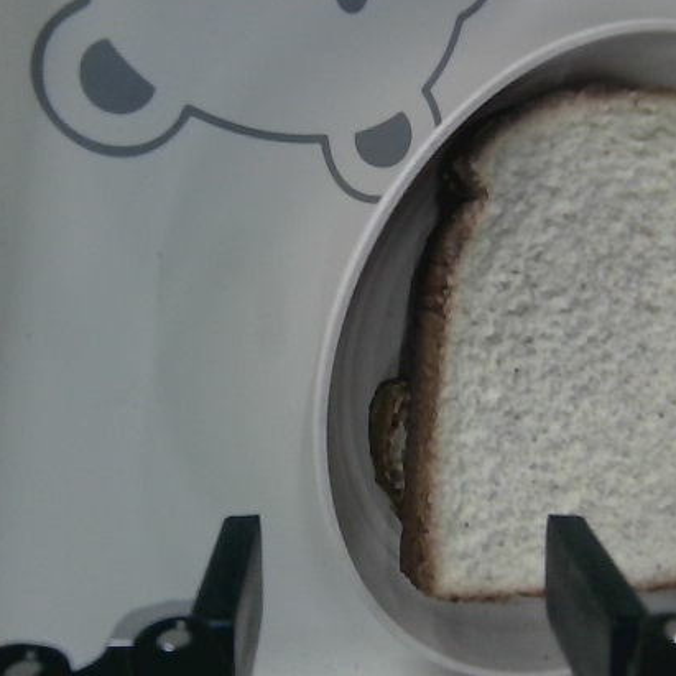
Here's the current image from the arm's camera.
Is the gripper to the left of the bread at <617, 362> in the image? Return a boolean.
true

Checking: how far is the bread at <617, 362> from my camera right now in centimetres?
22.0cm

In the wrist cam view, is the bread at <617, 362> up or down from where the gripper points, and by how much in centimetres?
2.8cm up

